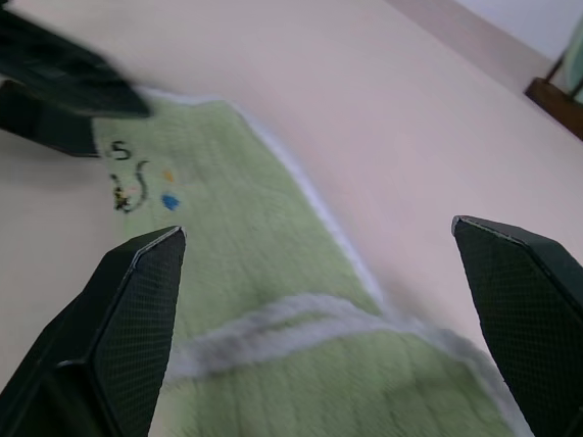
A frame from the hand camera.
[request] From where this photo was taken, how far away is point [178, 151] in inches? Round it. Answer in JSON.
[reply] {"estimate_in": 9}
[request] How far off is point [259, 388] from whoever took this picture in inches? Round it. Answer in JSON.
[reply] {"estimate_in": 6}
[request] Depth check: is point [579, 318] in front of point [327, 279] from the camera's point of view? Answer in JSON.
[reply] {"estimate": true}
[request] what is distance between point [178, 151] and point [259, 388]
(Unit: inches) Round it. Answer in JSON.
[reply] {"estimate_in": 6}
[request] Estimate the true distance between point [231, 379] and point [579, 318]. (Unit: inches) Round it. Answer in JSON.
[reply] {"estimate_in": 5}
